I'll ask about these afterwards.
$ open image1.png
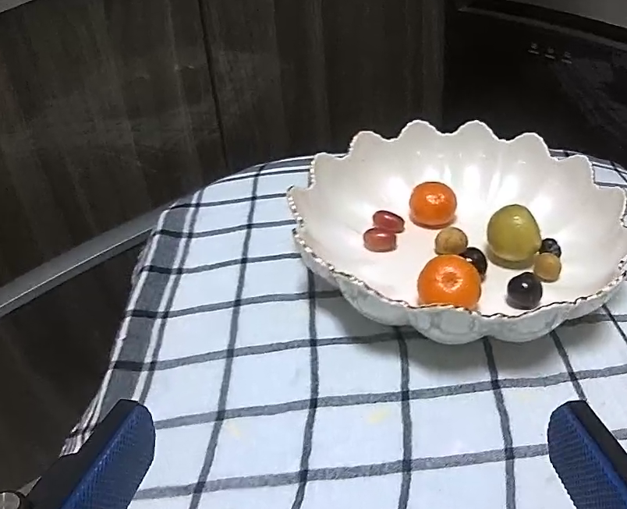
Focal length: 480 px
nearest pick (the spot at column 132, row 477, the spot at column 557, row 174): The spot at column 132, row 477
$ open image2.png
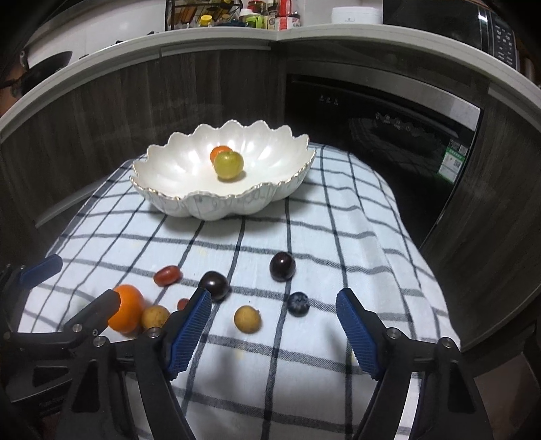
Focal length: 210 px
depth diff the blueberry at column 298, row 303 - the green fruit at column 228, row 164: -13 centimeters
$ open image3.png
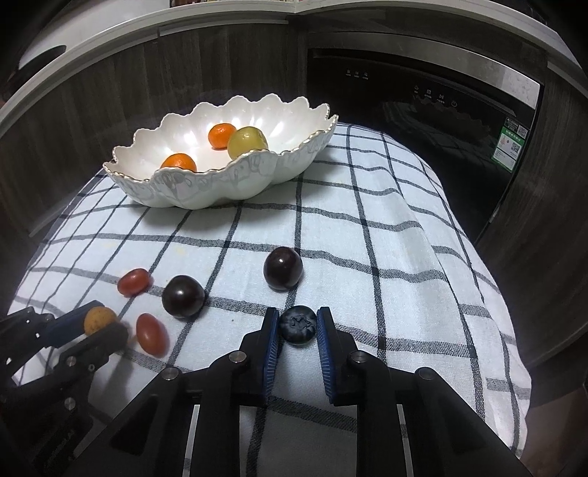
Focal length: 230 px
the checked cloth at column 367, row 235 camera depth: 18 centimeters
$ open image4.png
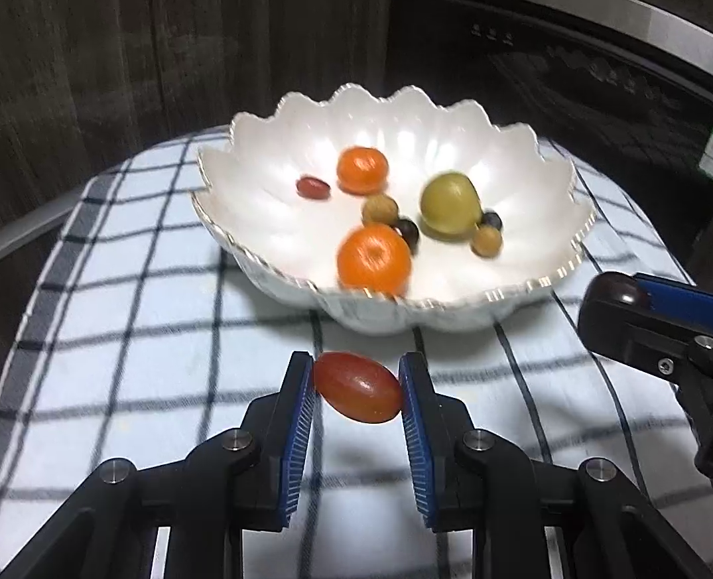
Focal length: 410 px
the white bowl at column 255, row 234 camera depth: 28 centimeters
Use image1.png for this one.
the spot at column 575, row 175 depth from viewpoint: 40 centimeters
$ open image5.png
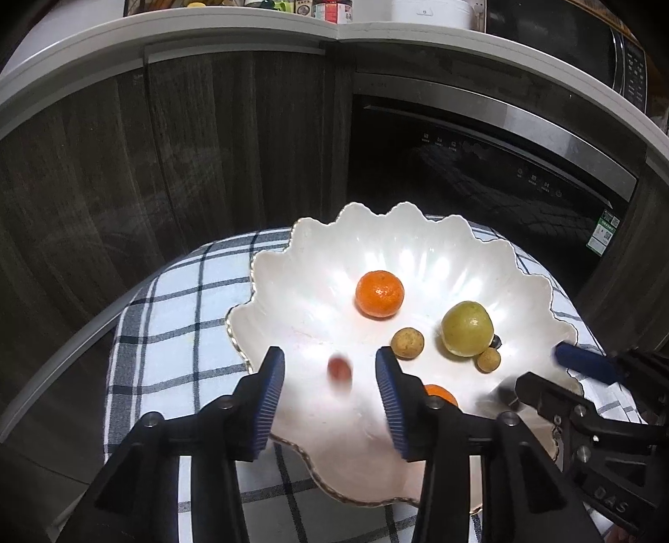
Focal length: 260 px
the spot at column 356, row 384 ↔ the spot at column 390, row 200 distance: 47 centimeters
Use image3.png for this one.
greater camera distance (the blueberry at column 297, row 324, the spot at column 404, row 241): The spot at column 404, row 241
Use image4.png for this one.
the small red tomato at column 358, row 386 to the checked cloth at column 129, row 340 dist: 19 centimeters
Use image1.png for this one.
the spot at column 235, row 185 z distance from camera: 54 centimeters
